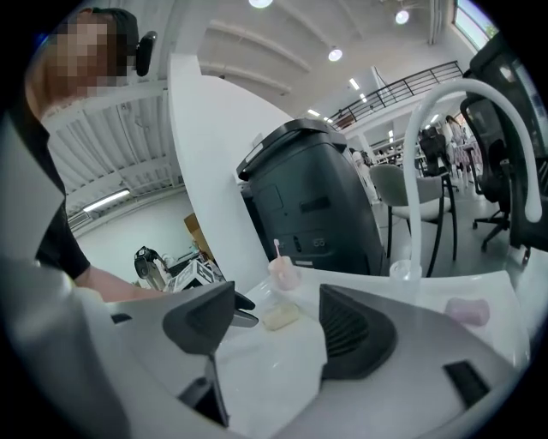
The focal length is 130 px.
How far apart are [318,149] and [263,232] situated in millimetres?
520

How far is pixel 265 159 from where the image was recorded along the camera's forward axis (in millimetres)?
549

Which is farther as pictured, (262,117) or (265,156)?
(262,117)

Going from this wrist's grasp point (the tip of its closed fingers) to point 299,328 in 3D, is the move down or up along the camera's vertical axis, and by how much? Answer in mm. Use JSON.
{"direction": "down", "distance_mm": 245}

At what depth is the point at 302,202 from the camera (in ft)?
1.685

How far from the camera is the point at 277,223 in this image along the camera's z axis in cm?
64.7

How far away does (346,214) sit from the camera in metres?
0.442

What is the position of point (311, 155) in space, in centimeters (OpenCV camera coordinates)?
(13.1, -24.1, 44.0)

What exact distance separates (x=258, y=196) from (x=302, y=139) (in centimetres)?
36.4

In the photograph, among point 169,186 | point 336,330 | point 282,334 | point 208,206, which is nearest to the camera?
point 336,330

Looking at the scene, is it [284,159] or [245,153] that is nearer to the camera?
[284,159]

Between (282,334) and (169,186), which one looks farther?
(169,186)

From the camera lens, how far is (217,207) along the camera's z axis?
0.606 m

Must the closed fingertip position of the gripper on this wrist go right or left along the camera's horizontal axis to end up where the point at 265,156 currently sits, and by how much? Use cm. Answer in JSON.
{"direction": "left", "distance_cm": 3.6}

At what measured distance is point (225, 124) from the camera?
62.98 inches

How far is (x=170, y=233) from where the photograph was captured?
3006 millimetres

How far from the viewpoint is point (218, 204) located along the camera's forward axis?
612 mm

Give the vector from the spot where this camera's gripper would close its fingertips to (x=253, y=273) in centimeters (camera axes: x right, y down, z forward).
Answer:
(-11.4, 24.1, 57.0)

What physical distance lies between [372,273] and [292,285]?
38.3cm

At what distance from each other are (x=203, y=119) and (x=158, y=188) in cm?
363.0

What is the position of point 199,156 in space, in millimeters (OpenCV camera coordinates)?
(-391, -331, 570)

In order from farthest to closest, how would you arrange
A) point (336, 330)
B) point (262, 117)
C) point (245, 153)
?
point (262, 117) > point (245, 153) > point (336, 330)

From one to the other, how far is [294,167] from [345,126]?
6.183 m

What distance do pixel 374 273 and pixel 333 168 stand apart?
1.639ft

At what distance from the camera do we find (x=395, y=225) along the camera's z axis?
1435 mm

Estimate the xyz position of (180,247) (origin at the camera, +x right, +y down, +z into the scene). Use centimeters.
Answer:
(-270.0, 75.6, 312.6)

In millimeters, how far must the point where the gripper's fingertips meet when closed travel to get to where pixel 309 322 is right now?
322
